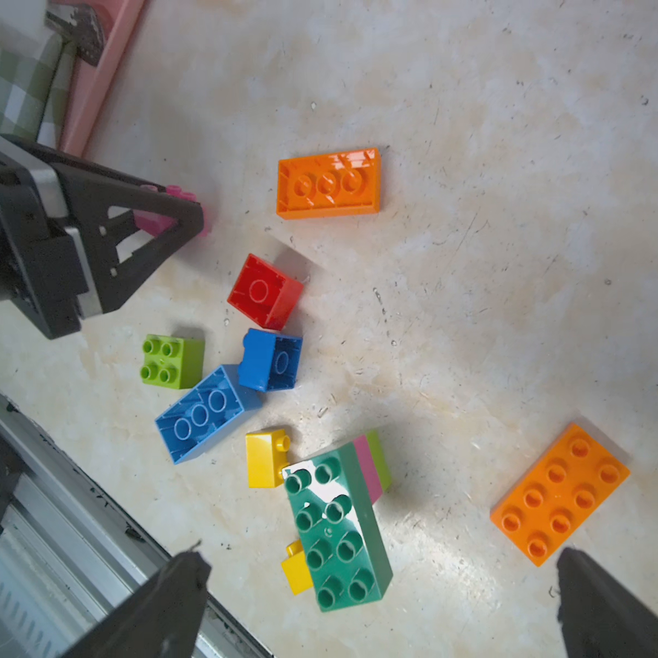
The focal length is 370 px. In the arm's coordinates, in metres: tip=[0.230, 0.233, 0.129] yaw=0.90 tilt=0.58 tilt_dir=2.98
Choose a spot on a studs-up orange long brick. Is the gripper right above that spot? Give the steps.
Studs-up orange long brick: pixel (577, 474)
Where the gripper would land: (447, 455)
Offset right in the picture ≈ 0.064 m
Offset up in the picture ≈ -0.002 m
Picture right, in the arm's axes = (cos(yaw), sin(yaw)) = (cos(0.90), sin(0.90)) = (0.622, 0.783)
Picture up, in the arm's axes = (-sin(yaw), cos(yaw)) = (-0.783, 0.622)
Move = offset right * picture right + offset up * picture up = 0.064 * (0.622, 0.783) + (-0.002) * (-0.783, 0.622) = (0.041, 0.049) m
New position = tip + move = (0.230, 0.233) + (0.041, 0.049) = (0.271, 0.282) m
Length of the move = sqrt(0.041^2 + 0.049^2) = 0.064 m
Lined up (within 0.02 m)? 0.064 >= 0.02, so no
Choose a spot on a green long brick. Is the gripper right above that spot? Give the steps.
Green long brick: pixel (347, 558)
Where the gripper would land: (447, 455)
Offset right in the picture ≈ -0.036 m
Offset up in the picture ≈ -0.032 m
Picture right, in the arm's axes = (cos(yaw), sin(yaw)) = (cos(0.90), sin(0.90)) = (0.622, 0.783)
Picture up, in the arm's axes = (-sin(yaw), cos(yaw)) = (-0.783, 0.622)
Move = offset right * picture right + offset up * picture up = -0.036 * (0.622, 0.783) + (-0.032) * (-0.783, 0.622) = (0.003, -0.048) m
New position = tip + move = (0.230, 0.233) + (0.003, -0.048) = (0.233, 0.185) m
Length of the move = sqrt(0.003^2 + (-0.048)^2) = 0.048 m
Lined up (within 0.02 m)? 0.048 >= 0.02, so no
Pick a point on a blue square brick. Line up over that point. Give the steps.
Blue square brick: pixel (270, 350)
Where the gripper would land: (447, 455)
Offset right in the picture ≈ -0.094 m
Offset up in the picture ≈ 0.053 m
Picture right, in the arm's axes = (cos(yaw), sin(yaw)) = (cos(0.90), sin(0.90)) = (0.622, 0.783)
Picture up, in the arm's axes = (-sin(yaw), cos(yaw)) = (-0.783, 0.622)
Move = offset right * picture right + offset up * picture up = -0.094 * (0.622, 0.783) + 0.053 * (-0.783, 0.622) = (-0.100, -0.041) m
New position = tip + move = (0.230, 0.233) + (-0.100, -0.041) = (0.130, 0.192) m
Length of the move = sqrt((-0.100)^2 + (-0.041)^2) = 0.108 m
Lined up already (within 0.02 m)? 0.108 >= 0.02, so no
